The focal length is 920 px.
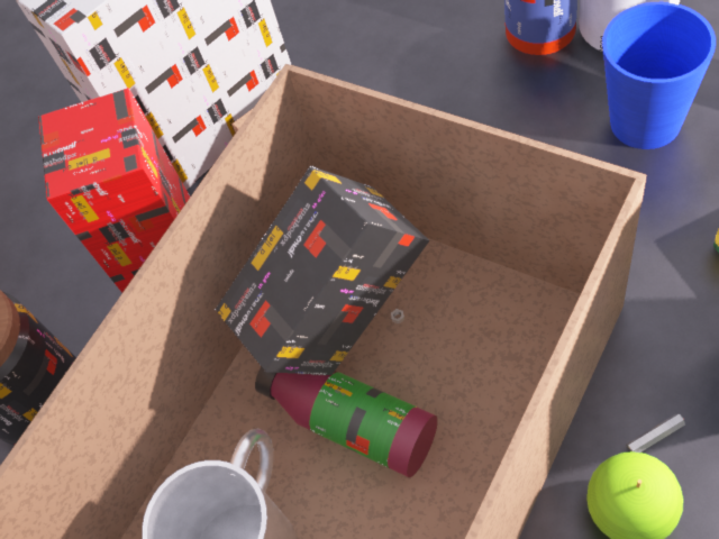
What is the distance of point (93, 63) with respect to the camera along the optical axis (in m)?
0.669

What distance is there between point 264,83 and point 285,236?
26.0 cm

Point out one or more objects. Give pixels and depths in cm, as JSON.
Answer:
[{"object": "box", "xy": [319, 275], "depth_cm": 58.4}, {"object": "bottle", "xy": [355, 417], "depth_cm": 63.6}, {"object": "cup", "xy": [654, 55], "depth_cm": 75.4}]

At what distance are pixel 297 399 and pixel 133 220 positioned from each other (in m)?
0.169

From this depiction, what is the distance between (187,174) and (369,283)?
27.3 cm

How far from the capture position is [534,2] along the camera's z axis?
78.3 cm

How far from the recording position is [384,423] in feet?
2.063

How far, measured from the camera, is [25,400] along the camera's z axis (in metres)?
0.663

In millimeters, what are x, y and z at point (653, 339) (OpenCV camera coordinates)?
(218, 52, 680)

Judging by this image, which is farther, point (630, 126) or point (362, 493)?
point (630, 126)

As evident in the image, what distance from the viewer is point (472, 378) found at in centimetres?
68.5

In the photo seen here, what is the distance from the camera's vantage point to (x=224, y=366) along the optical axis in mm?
716

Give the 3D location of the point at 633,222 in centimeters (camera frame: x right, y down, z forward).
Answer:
(17.2, -2.9, 57.6)

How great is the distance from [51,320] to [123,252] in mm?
167

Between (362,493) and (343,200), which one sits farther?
(362,493)

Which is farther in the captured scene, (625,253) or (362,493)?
(362,493)

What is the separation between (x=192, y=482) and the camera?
600 millimetres

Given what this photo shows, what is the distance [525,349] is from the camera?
690 mm
